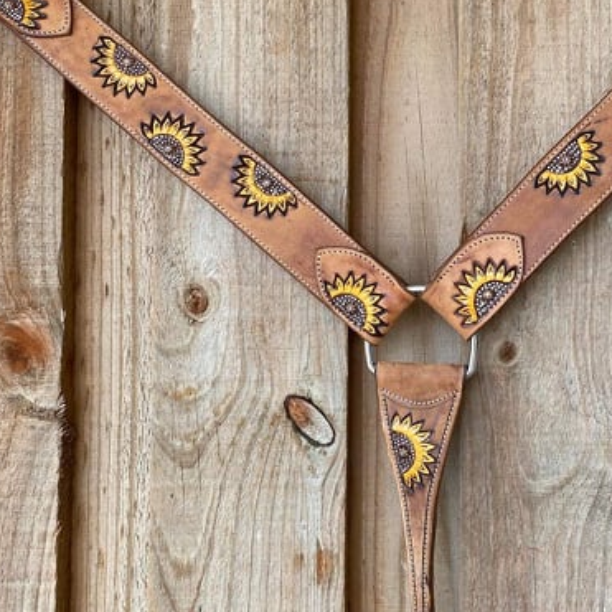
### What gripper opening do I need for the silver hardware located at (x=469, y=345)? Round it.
The silver hardware located at (x=469, y=345): about 7 cm.

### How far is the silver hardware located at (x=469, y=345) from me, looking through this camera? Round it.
It's about 95 cm away.

